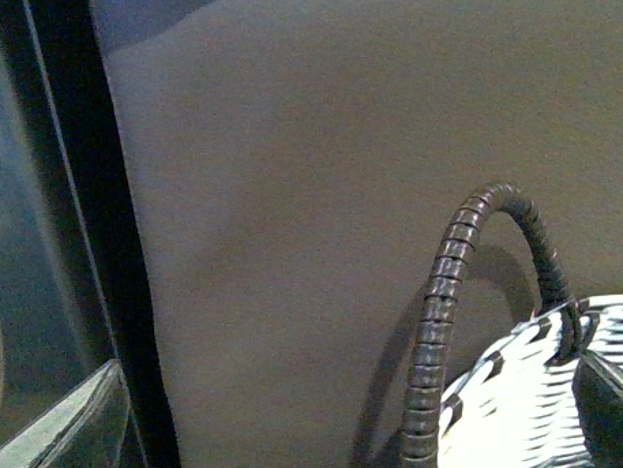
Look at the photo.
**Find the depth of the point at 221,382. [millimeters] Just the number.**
318

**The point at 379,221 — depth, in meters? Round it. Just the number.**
0.27

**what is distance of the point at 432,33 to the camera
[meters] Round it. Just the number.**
0.23

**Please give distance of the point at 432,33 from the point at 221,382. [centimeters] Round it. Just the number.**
22

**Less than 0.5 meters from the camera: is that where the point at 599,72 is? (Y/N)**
Y.

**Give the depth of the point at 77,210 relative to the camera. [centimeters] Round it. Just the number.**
27

